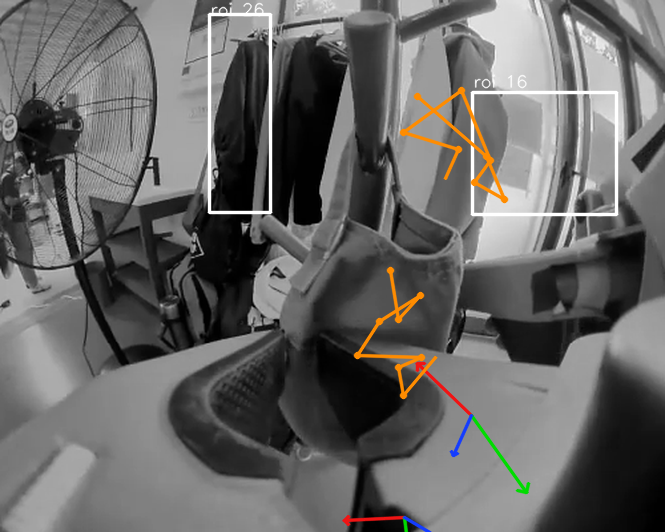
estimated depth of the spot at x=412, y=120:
385 mm
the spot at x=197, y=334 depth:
849 mm
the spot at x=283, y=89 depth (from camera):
409 mm
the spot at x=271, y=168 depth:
498 mm
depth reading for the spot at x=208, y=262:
717 mm
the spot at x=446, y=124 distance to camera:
360 mm
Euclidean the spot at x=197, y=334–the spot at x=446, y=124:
1234 mm
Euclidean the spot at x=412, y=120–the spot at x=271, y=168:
385 mm
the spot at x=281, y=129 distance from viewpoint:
453 mm
